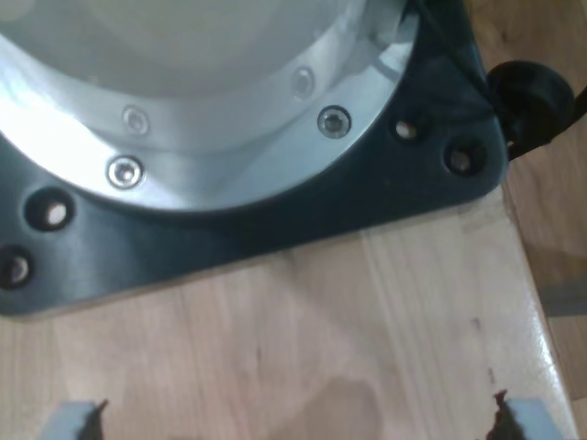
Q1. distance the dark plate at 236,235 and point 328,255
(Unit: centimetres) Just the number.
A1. 3.2

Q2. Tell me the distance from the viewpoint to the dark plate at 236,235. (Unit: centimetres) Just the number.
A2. 16.3

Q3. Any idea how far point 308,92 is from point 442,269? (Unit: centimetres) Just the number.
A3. 8.3

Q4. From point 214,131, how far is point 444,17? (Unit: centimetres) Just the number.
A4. 6.8

